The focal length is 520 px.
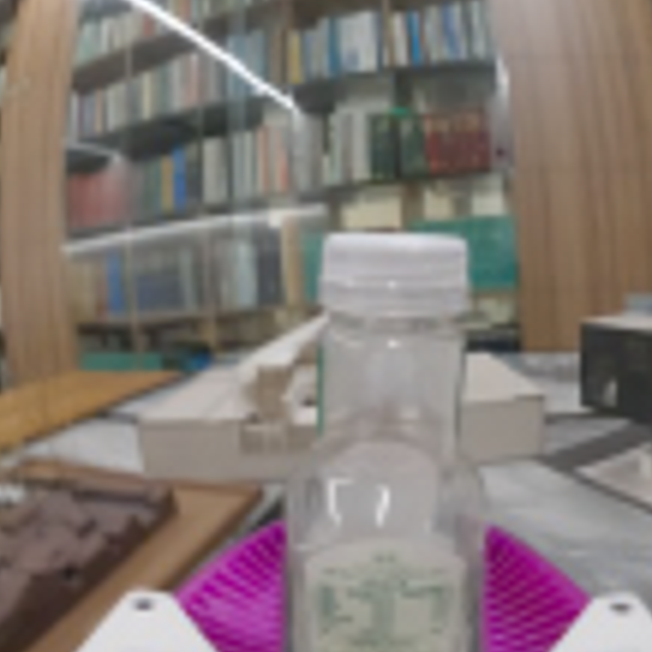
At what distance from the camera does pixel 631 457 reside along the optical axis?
0.550m

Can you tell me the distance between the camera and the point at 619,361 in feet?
1.527

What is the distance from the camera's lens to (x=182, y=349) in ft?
8.129

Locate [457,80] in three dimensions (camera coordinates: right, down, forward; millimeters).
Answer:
(535, -1041, 1993)

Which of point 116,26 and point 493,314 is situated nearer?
point 493,314

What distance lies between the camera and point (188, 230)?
2.378m

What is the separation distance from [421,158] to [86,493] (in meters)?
1.842

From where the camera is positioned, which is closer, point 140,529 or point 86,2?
point 140,529

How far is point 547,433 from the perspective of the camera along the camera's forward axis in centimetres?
70.7

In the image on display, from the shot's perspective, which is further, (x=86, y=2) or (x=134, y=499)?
(x=86, y=2)

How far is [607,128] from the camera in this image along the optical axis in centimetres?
177.5

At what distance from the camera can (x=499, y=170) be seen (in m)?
1.956

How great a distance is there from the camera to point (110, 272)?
252.5cm

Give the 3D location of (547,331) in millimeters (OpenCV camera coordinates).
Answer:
(871, 24, 1943)

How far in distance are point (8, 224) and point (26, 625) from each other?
9.962 ft

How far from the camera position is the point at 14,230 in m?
2.668

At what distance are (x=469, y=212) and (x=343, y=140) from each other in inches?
23.97

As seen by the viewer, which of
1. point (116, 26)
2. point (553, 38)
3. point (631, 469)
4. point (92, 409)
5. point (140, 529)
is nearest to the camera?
point (140, 529)

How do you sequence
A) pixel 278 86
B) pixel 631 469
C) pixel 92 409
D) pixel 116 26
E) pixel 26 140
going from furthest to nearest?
pixel 26 140
pixel 116 26
pixel 278 86
pixel 92 409
pixel 631 469

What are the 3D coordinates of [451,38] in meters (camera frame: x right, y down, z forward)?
(0.499, -1.210, 1.917)

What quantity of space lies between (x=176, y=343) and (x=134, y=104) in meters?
1.236

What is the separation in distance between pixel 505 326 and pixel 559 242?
0.401 metres

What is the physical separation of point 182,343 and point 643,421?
2267 mm
